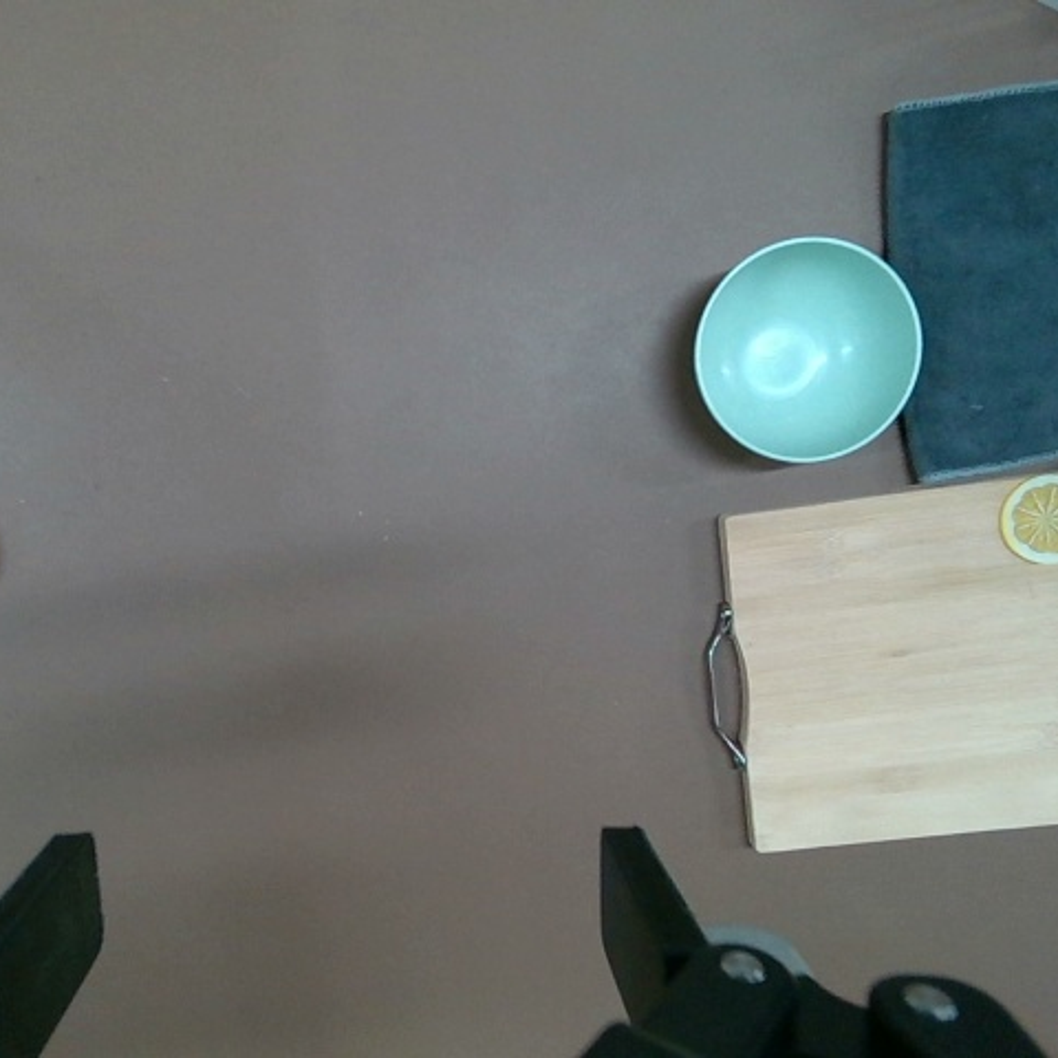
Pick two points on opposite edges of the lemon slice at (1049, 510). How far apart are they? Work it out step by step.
Physical size ≈ 5.8 cm
Opposite edges: (1049, 474), (1049, 563)
Size in the image = 563 − 474 = 89 px
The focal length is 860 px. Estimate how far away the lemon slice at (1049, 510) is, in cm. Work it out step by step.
Depth = focal length × physical size / size in the image = 860 × 5.8 / 89 = 56.0 cm
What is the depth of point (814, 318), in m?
0.55
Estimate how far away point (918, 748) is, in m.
0.57
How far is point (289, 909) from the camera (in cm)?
62.4
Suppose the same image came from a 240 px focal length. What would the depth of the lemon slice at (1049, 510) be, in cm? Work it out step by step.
Depth = focal length × physical size / size in the image = 240 × 5.8 / 89 = 15.6 cm
